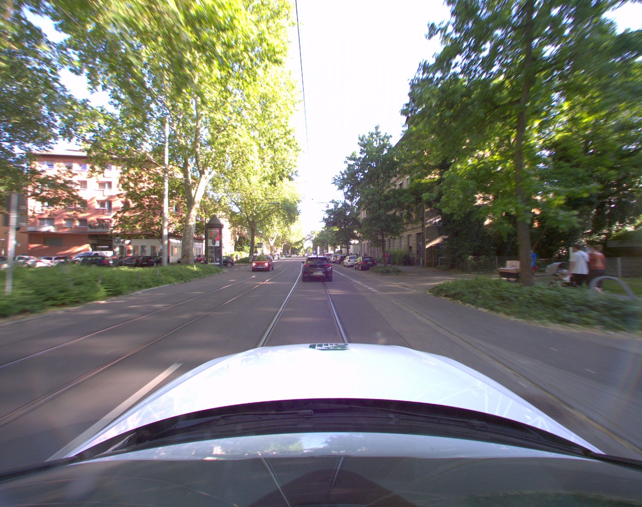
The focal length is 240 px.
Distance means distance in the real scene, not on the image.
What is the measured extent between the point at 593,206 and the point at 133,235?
2061 inches

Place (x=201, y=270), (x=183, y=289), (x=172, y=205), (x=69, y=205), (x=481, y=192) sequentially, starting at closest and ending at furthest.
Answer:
(x=481, y=192) → (x=183, y=289) → (x=201, y=270) → (x=69, y=205) → (x=172, y=205)

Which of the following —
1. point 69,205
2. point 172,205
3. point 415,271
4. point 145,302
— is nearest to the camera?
point 145,302

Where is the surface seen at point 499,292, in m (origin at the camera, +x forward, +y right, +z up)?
(7.08, 5.13, -1.19)

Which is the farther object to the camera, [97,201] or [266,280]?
[97,201]

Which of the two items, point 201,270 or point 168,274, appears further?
point 201,270

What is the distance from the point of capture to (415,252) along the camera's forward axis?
26366 millimetres

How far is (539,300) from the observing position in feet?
20.5

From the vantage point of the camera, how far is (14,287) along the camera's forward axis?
3.57 meters

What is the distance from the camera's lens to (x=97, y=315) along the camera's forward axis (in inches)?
253

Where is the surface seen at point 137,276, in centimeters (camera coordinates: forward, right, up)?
(1145, -896, -115)

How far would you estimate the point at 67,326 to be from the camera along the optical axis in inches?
209

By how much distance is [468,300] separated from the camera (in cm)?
742

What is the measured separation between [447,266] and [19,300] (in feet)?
72.0

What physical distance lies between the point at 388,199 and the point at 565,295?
16.8 meters

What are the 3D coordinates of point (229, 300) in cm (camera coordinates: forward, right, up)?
(822, -328, -164)

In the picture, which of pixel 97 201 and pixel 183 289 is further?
pixel 97 201

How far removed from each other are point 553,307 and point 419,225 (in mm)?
17664

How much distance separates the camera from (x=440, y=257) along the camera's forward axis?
22.1m

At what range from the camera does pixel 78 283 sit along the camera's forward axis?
27.6 ft

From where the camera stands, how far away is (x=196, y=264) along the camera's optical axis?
808 inches

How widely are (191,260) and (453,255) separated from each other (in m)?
21.1

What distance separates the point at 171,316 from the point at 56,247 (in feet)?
152
